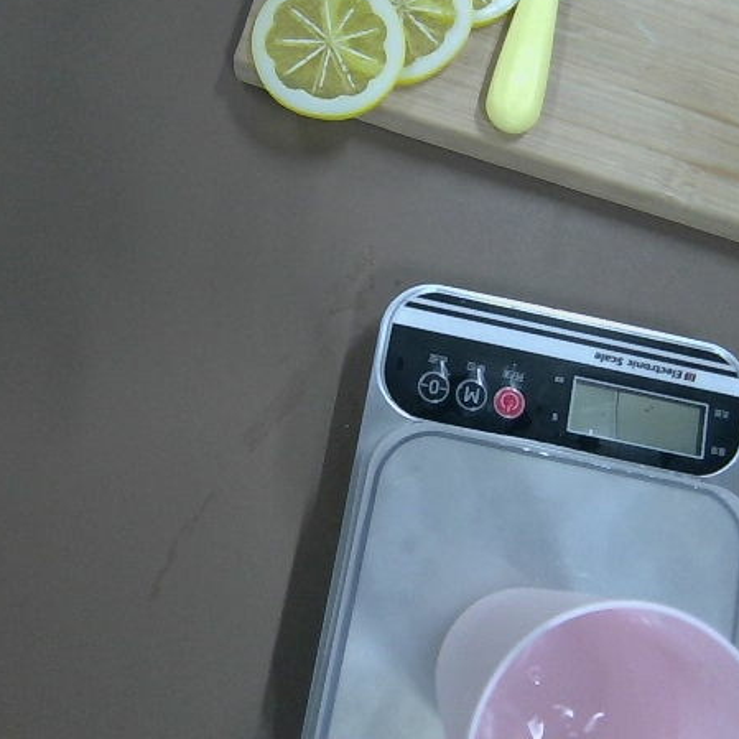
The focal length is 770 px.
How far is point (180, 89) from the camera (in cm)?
30.6
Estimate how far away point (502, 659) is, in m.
0.176
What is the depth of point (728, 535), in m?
0.271
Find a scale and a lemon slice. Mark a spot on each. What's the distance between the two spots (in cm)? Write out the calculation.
Scale: pixel (543, 446), depth ~ 26.9 cm
Lemon slice: pixel (328, 32), depth ~ 29.1 cm
Difference across the image ~ 17.3 cm
Depth difference = 29.1 - 26.9 = 2.2 cm
Distance = sqrt(difference across the image**2 + depth difference**2) = sqrt(17.3**2 + 2.2**2) = 17.4 cm
